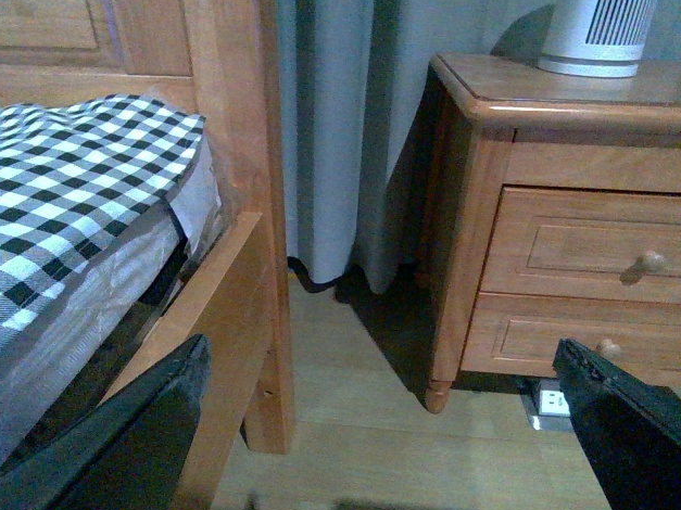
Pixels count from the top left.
**Which would the camera see as farther away: the surface at (367,166) or the surface at (647,160)?
a) the surface at (647,160)
b) the surface at (367,166)**
b

**Which would the camera see as farther away: the nightstand seen at (473,93) or the surface at (21,150)?
a) the nightstand seen at (473,93)
b) the surface at (21,150)**
a

**Which would the camera see as farther away: the surface at (531,104) or the surface at (518,240)?
a) the surface at (531,104)
b) the surface at (518,240)**
b

